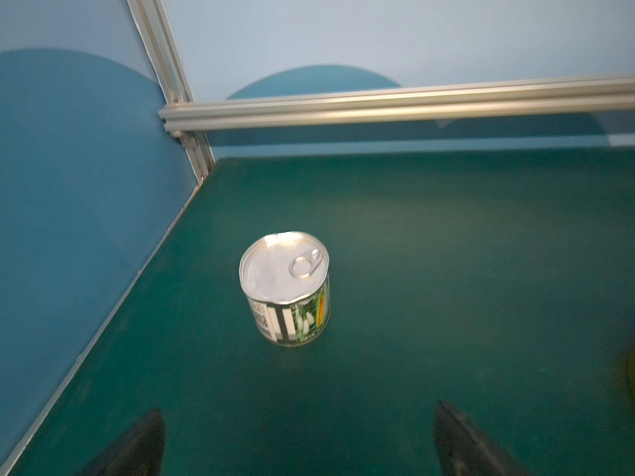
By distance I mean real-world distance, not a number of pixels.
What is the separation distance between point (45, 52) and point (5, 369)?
0.934 ft

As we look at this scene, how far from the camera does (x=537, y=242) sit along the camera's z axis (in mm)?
290

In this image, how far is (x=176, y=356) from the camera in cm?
21.1

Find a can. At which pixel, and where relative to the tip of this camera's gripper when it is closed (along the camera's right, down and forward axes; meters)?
(285, 288), offset (-0.015, -0.025, 0.099)

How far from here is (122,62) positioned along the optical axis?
0.351 meters

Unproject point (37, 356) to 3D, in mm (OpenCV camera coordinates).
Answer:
(-271, 106, 227)

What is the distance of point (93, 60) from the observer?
0.313 meters

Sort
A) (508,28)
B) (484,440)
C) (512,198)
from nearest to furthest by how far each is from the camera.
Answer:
(484,440), (512,198), (508,28)

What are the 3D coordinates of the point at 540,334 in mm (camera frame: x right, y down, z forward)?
(174, 72, 220)

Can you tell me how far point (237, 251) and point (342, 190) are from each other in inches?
6.27

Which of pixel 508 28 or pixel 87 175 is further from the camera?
pixel 508 28

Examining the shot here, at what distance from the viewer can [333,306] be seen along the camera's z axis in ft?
0.792

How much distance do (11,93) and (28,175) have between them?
6.6 cm

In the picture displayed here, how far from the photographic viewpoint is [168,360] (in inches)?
8.22

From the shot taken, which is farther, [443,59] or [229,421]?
[443,59]

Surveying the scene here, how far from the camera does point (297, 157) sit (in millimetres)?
432

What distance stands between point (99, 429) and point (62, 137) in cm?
27.4

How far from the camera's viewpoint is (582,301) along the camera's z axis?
0.240m
